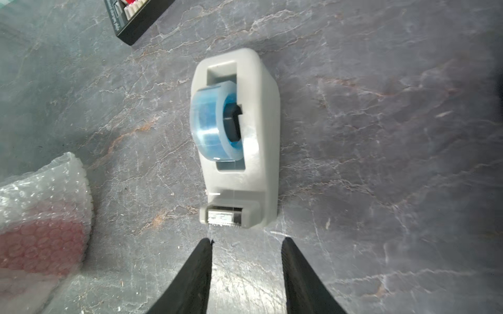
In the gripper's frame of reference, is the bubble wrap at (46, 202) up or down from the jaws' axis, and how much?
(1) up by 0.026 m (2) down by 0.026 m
(2) down by 0.026 m
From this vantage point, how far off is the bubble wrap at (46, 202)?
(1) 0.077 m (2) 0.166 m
(2) 0.166 m
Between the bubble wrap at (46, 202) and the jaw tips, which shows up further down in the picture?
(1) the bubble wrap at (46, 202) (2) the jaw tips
(2) the jaw tips
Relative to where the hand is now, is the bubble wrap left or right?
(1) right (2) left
(2) left
